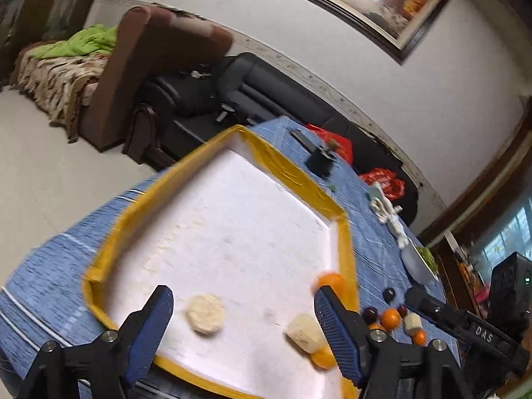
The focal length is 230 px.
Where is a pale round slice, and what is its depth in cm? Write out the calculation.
Position in the image: (205, 314)
Edge pixels: (185, 314), (225, 314)
Span in pixels = 225 - 185 = 40 px
Physical span ≈ 2.8 cm
Depth = focal length × physical span / span in pixels = 230 × 2.8 / 40 = 16.1 cm
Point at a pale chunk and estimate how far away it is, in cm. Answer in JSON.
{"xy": [305, 333], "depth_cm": 18.3}
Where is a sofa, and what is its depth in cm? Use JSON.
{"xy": [245, 87], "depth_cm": 136.6}
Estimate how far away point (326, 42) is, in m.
1.221
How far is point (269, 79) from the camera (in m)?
1.329
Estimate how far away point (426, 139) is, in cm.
133.3
